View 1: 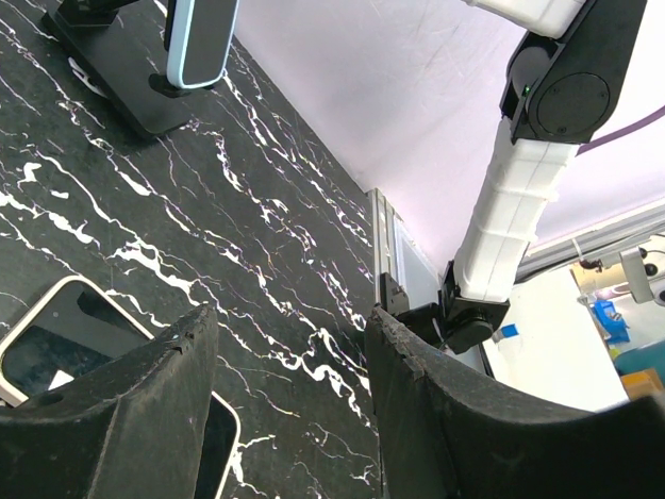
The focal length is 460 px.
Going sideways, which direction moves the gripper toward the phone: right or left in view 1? left
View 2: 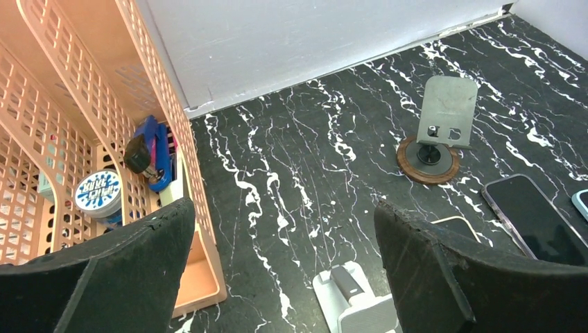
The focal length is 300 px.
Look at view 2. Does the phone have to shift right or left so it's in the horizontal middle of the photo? left
